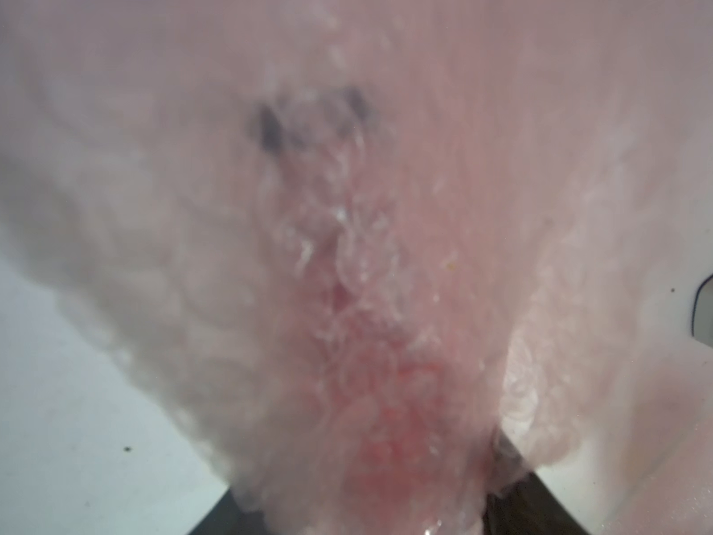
What's the z-distance of the surface at (78, 402) from the camera?
1) 10 cm
2) 6 cm
=> 1
I need to know: is the surface at (538, 516) nearer the camera than the surface at (645, 71) is?
1) Yes
2) No
=> 1
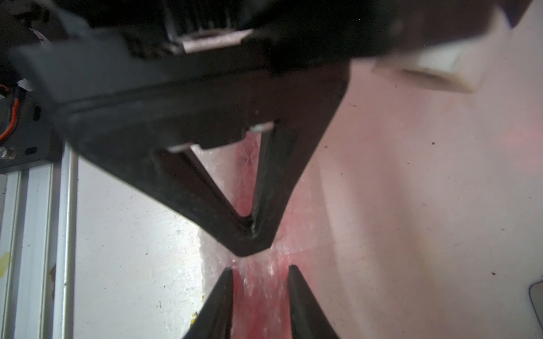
What's the z-distance of the surface at (71, 287) from the camera?
1) 31 cm
2) 141 cm
3) 67 cm
4) 15 cm
=> 4
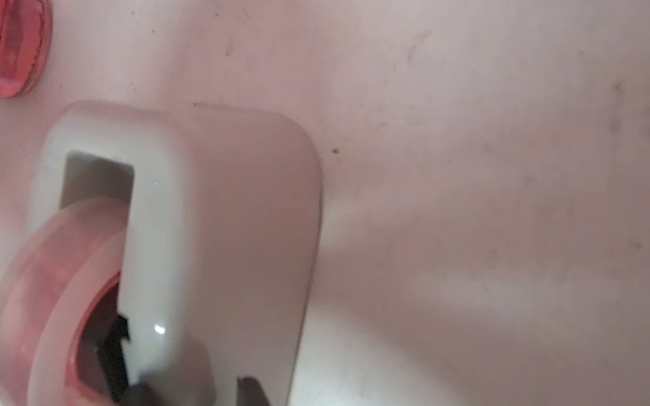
What's the z-distance of the surface at (551, 168) from the camera?
1) 11 cm
2) 22 cm
=> 1
